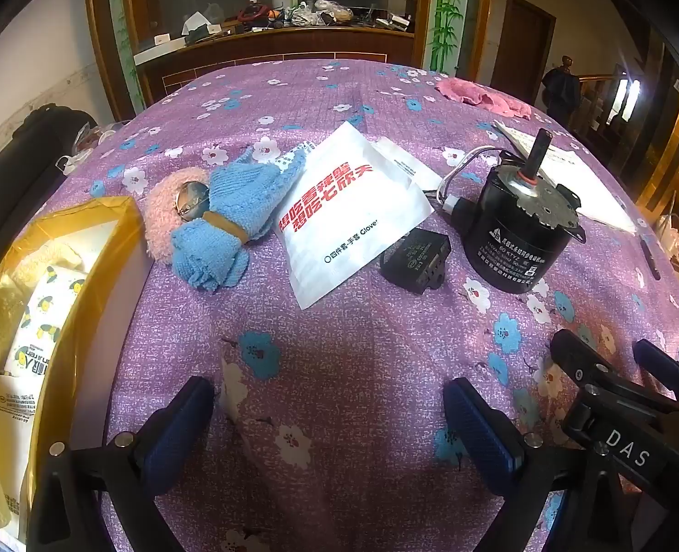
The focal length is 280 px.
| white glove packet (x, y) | column 348, row 210 |
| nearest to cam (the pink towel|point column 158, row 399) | point column 158, row 399 |
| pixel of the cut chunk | No cut chunk in this image. |
